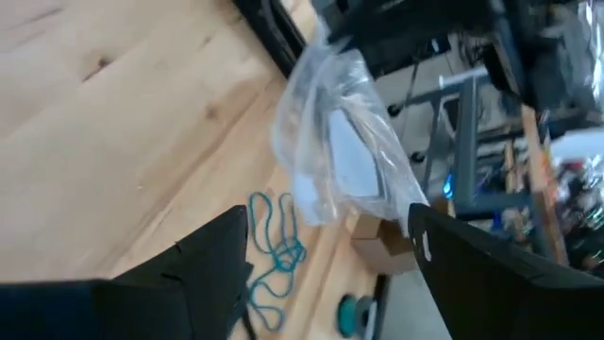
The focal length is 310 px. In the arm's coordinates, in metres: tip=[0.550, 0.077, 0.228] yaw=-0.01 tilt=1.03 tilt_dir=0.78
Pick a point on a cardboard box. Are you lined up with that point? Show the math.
Cardboard box: at (380, 245)
Spot straight below the gripper: (101, 243)
Gap right in the image ≈ 0.405 m
Gap up in the image ≈ 0.014 m
Image right, in the arm's axes = (cos(yaw), sin(yaw)) = (cos(-0.01), sin(-0.01)) = (1.000, -0.010)
Image up, in the arm's axes = (-sin(yaw), cos(yaw)) = (0.010, 1.000)
Move = gap right · image right + gap up · image up = 0.405 · (1.000, -0.010) + 0.014 · (0.010, 1.000) = (0.405, 0.010) m
New position = tip + move = (0.550, 0.077) + (0.405, 0.010) = (0.955, 0.087) m
Length of the move = √(0.405² + 0.010²) = 0.405 m
Lined up (within 0.02 m)? 0.405 ≥ 0.02, so no
